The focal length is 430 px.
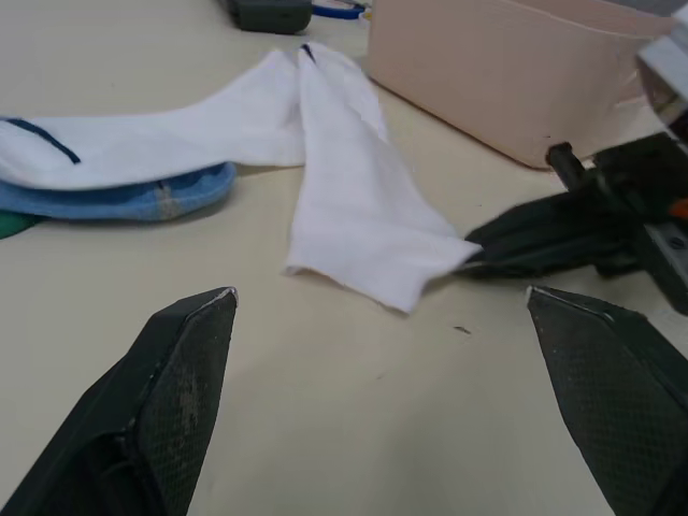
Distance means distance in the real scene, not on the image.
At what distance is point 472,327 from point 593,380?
0.368 ft

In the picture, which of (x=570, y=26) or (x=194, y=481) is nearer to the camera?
(x=194, y=481)

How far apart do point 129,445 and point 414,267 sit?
16.3 cm

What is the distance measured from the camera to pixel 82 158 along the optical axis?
20.9 cm

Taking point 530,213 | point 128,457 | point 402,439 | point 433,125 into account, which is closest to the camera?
point 128,457

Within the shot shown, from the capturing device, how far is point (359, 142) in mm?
261

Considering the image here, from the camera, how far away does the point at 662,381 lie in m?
0.061

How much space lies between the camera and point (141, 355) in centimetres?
6.6

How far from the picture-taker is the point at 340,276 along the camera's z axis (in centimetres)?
19.7

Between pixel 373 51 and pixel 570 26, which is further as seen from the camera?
pixel 373 51

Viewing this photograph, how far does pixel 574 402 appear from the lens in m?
0.081

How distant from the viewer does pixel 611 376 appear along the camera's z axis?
0.071 m

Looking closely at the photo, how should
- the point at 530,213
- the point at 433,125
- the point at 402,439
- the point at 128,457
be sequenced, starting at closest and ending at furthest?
the point at 128,457 → the point at 402,439 → the point at 530,213 → the point at 433,125

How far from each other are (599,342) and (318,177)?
18.9cm

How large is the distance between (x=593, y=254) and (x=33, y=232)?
0.253 metres

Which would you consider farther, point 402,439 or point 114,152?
point 114,152

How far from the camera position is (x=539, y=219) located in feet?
0.638

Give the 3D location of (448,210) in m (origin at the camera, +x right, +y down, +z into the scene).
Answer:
(0.064, -0.029, 0.258)

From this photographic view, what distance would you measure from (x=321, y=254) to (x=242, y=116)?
0.144 m

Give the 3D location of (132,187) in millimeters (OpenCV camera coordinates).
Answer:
(-103, -34, 205)

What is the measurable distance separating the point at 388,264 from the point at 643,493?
147 millimetres

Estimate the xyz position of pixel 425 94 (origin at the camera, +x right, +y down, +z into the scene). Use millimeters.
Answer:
(70, -140, 362)

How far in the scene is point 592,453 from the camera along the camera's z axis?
2.96 inches
